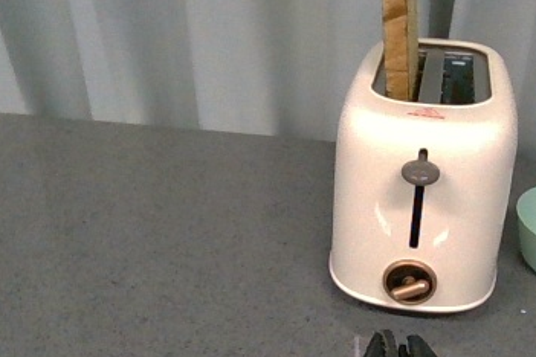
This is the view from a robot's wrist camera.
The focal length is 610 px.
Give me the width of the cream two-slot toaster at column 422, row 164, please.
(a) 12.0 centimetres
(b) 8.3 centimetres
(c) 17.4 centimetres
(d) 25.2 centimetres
a
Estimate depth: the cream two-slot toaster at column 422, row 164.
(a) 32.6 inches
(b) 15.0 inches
b
